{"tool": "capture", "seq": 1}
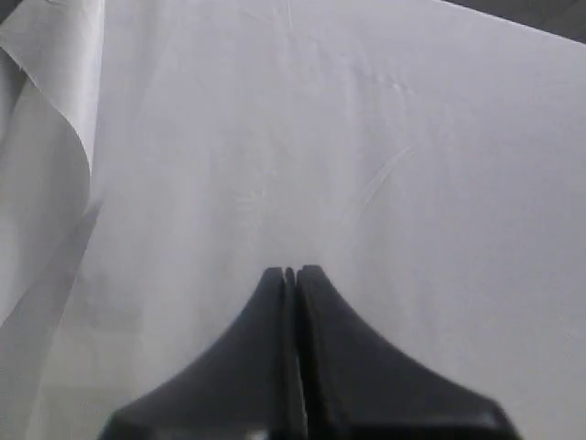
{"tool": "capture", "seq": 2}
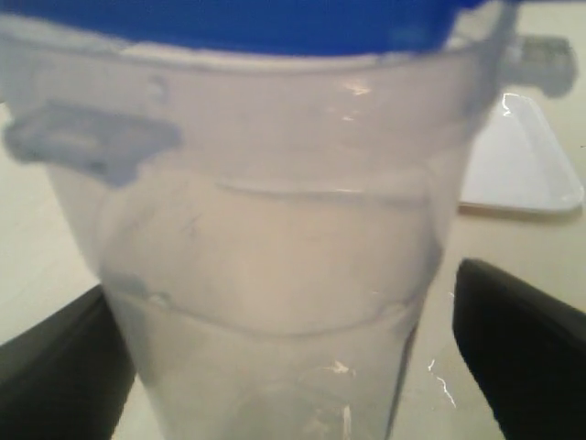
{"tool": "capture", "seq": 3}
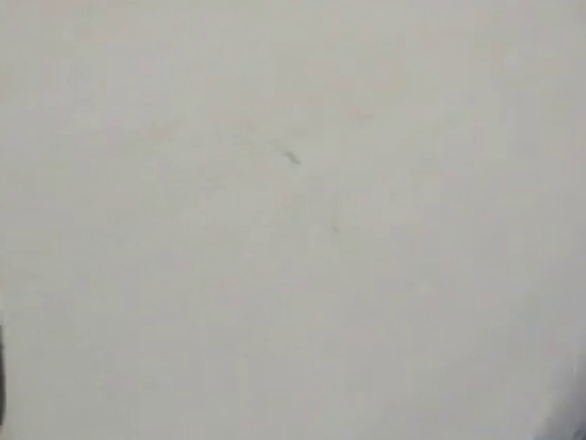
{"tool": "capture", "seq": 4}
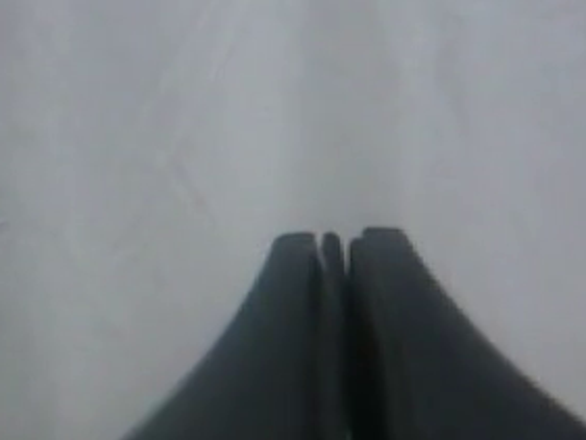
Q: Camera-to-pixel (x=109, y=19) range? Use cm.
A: approx. 67.7 centimetres
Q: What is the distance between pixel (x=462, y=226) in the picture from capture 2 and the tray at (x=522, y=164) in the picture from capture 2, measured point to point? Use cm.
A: approx. 9.5 centimetres
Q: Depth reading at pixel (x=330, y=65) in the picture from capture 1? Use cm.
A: approx. 50.9 centimetres
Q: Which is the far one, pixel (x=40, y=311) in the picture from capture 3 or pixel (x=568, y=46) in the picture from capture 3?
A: pixel (x=568, y=46) in the picture from capture 3
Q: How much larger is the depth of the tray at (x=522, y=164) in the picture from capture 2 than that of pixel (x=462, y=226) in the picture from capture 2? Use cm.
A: approx. 5.5 centimetres
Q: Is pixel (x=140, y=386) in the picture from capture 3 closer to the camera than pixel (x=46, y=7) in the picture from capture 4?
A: yes
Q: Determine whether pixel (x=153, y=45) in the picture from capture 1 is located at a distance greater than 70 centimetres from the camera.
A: no
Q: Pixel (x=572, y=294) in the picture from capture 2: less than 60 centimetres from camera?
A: yes
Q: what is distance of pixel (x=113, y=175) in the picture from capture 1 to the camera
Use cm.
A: approx. 39.4 centimetres
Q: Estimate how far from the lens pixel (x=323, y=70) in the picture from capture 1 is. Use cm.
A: approx. 50.5 centimetres
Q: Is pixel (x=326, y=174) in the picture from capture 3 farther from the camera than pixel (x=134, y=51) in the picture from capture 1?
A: no
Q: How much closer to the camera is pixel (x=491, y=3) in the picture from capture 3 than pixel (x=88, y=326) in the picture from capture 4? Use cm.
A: 35.2 centimetres
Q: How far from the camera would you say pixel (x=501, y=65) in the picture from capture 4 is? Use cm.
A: approx. 78.3 centimetres
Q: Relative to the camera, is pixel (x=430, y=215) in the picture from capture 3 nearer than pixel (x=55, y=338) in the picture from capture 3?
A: no
